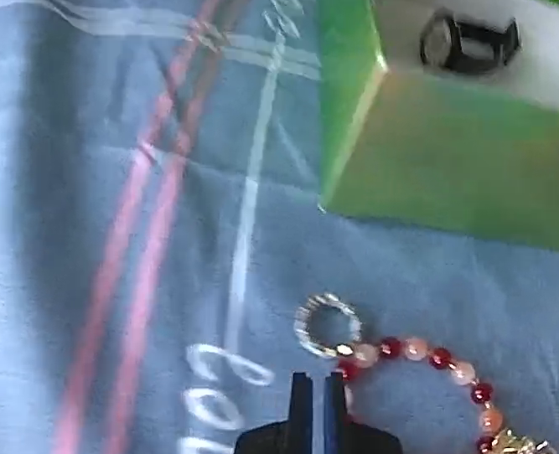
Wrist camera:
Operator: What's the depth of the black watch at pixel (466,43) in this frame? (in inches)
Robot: 11.3
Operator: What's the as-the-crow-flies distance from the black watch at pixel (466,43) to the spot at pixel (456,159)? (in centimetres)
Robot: 15.1
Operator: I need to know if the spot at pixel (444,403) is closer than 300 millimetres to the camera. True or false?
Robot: true
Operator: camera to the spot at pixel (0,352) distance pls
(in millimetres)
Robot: 145
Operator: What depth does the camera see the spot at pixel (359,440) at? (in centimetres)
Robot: 9.4
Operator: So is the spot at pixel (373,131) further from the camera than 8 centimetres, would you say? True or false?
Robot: true
